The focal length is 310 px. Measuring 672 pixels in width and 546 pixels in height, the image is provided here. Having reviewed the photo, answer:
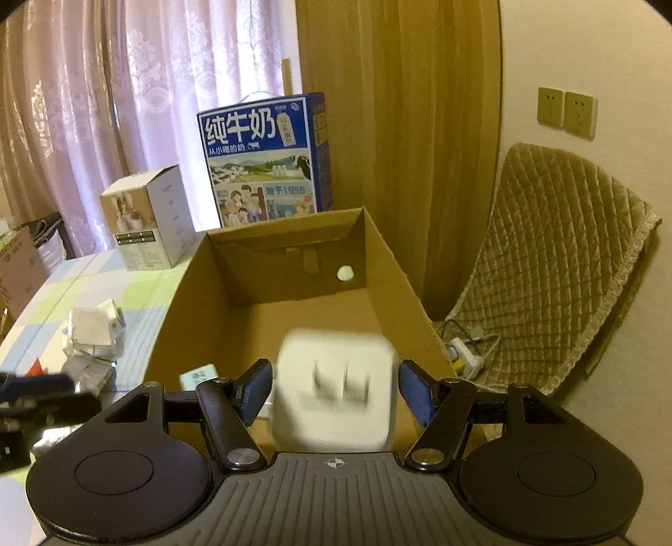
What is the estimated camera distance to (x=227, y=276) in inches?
15.51

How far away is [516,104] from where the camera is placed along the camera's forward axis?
21.00 inches

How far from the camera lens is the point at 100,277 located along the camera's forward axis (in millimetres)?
538

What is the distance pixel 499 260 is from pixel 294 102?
53.7 centimetres

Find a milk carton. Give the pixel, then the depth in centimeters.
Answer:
[265, 164], 48.1 centimeters

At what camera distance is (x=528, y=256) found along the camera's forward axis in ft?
1.814

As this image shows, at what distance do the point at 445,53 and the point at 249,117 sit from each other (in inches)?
17.24

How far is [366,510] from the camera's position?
4.4 cm

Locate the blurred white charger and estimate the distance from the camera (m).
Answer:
(334, 399), 0.112 m

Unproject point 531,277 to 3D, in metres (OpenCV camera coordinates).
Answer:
(0.393, -0.028, 0.545)

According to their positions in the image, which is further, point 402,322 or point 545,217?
point 545,217

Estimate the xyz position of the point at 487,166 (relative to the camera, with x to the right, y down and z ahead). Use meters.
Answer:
(0.376, -0.308, 0.674)

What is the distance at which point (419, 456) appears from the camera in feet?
0.189

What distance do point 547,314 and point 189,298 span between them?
585 mm

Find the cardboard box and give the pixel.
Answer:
[290, 332]

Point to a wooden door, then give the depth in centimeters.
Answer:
(399, 126), 58.8 centimeters

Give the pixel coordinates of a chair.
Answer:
(559, 269)

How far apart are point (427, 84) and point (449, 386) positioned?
2.165ft

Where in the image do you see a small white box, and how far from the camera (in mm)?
[147,219], 472 mm

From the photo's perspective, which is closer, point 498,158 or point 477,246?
point 498,158

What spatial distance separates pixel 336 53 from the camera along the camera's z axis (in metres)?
0.479

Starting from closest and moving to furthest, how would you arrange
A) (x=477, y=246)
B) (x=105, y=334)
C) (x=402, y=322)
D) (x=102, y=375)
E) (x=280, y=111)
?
(x=402, y=322) < (x=102, y=375) < (x=105, y=334) < (x=280, y=111) < (x=477, y=246)

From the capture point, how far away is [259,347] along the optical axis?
14.50 inches
